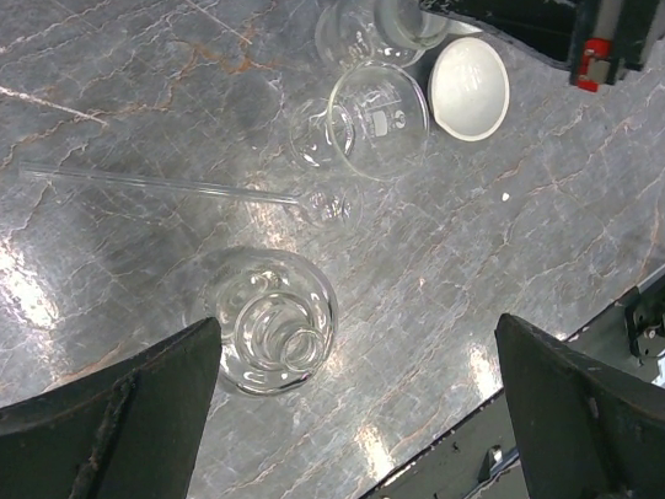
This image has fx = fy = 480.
farther one between the spot at x=609, y=379 and the spot at x=51, y=11: the spot at x=51, y=11
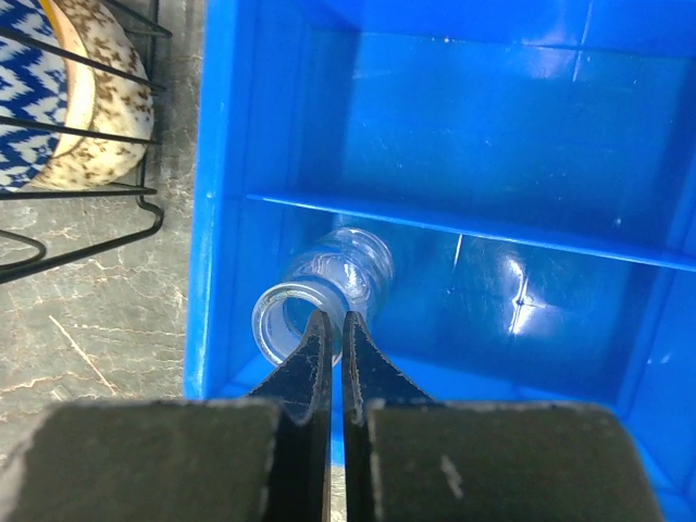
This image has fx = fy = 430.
farther one between the spot at x=491, y=371 and the spot at x=199, y=336: the spot at x=491, y=371
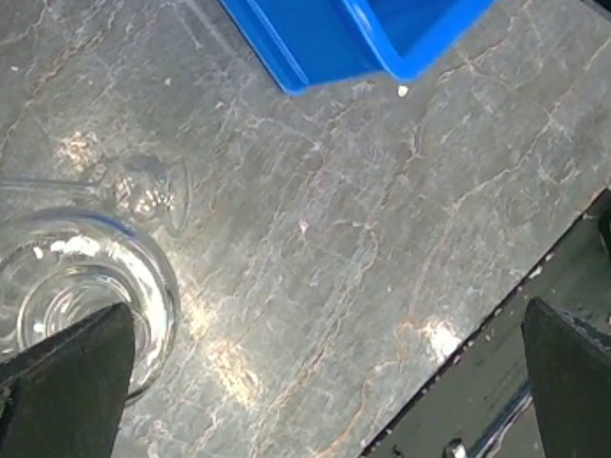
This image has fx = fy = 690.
farther one between the spot at x=178, y=241 and the spot at x=441, y=281: the spot at x=441, y=281
